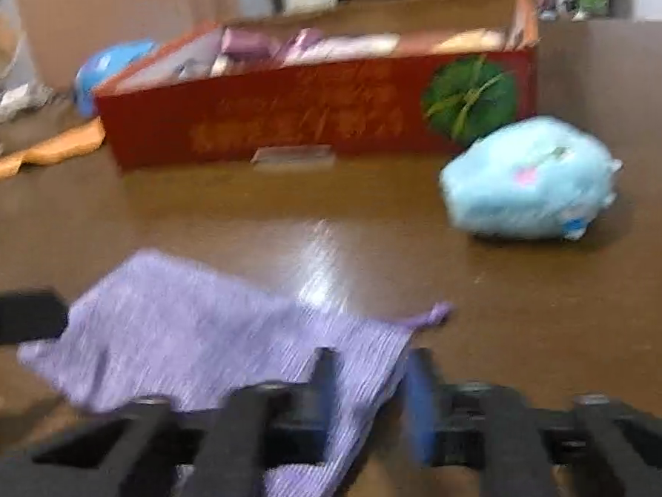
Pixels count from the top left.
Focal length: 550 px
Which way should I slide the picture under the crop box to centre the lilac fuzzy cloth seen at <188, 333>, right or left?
right

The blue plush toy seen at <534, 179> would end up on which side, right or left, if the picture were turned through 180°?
left

